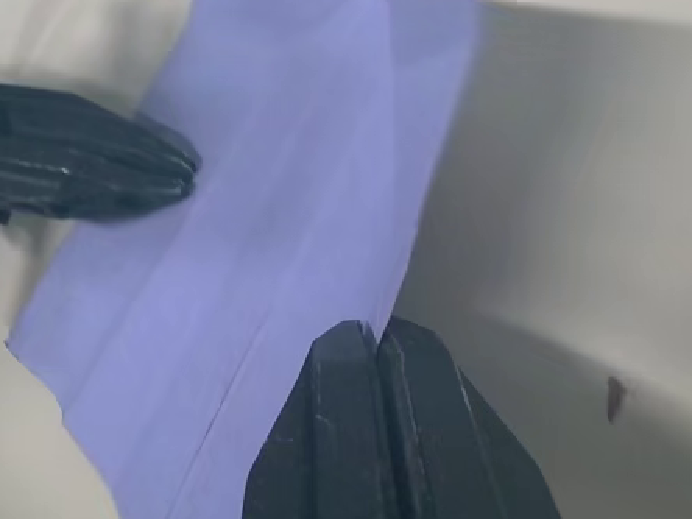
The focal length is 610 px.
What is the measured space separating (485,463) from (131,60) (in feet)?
0.636

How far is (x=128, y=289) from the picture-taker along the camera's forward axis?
17.0cm

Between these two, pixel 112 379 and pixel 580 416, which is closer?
pixel 580 416

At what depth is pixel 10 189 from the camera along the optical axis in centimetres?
16.4

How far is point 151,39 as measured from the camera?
0.206 meters

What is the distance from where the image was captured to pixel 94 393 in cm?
16.1

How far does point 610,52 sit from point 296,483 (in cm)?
9.8

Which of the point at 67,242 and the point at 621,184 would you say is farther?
the point at 67,242

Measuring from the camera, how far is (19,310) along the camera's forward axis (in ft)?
0.651

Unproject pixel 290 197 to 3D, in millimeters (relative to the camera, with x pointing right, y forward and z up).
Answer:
(-13, 137, 14)

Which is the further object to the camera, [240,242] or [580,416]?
[240,242]

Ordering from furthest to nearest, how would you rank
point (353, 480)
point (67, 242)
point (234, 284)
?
point (67, 242)
point (234, 284)
point (353, 480)

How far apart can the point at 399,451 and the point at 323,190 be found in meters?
0.074

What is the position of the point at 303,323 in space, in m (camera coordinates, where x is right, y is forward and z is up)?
(-0.008, 0.119, -0.012)

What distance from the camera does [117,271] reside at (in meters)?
0.175

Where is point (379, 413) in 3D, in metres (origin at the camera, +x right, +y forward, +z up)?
(0.004, 0.069, -0.017)

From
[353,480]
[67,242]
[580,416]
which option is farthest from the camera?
[67,242]

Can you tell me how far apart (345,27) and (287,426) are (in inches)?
4.02

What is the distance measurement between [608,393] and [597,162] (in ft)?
0.134

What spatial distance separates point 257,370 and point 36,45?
0.694 ft

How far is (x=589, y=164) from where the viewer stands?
0.367 feet

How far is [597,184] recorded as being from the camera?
4.35 inches

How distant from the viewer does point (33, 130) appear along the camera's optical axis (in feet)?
0.538
